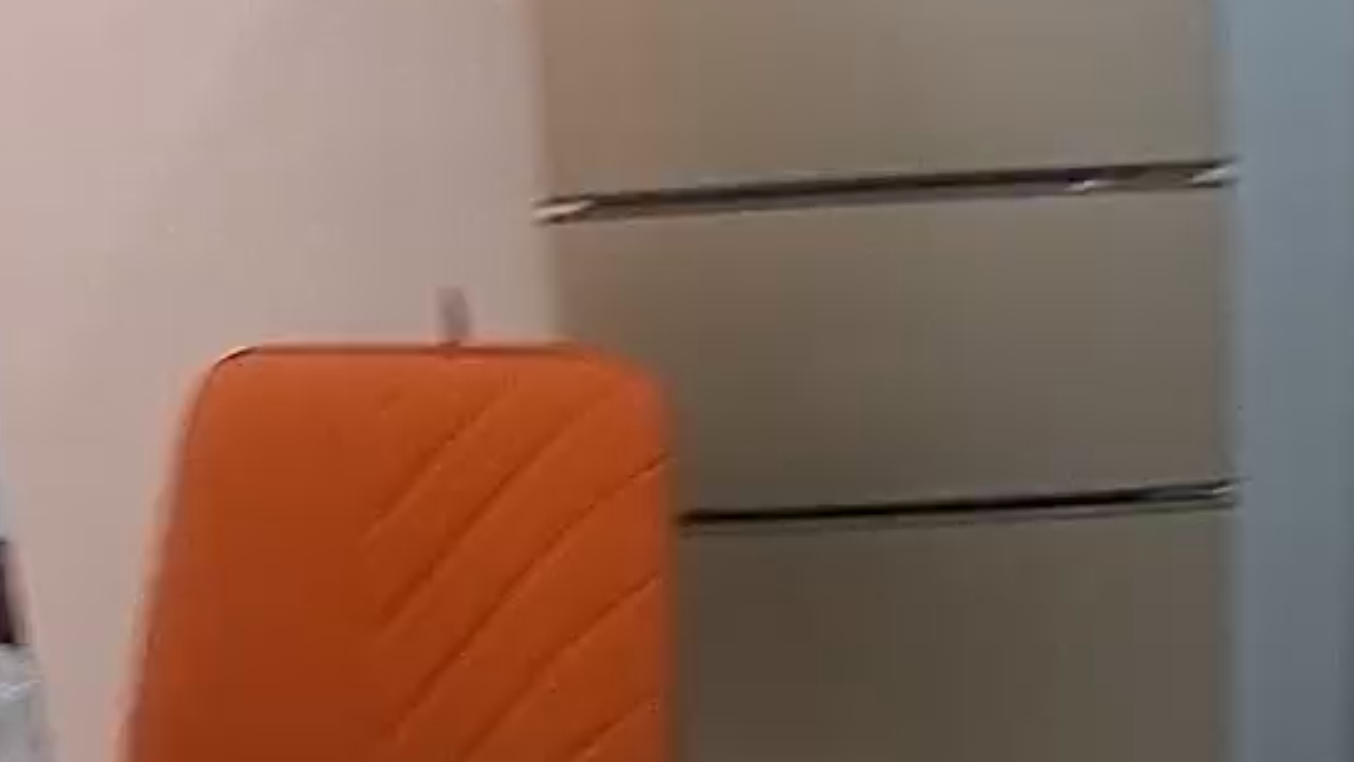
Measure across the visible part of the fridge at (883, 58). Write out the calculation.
Real size ≈ 51.2 cm
Endpoints: (538, 76), (1213, 41)
Size in pixels = √((1213 − 538)² + (76 − 41)²) = 676 px
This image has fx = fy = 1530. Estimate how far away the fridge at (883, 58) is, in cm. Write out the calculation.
Depth = focal length × real size ÷ size in pixels = 1530 × 51.2 ÷ 676 = 115.9 cm
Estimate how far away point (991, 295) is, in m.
1.141
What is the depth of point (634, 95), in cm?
111.8
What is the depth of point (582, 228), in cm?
114.2
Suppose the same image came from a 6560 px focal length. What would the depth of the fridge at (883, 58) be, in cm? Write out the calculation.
Depth = focal length × real size ÷ size in pixels = 6560 × 51.2 ÷ 676 = 496.9 cm
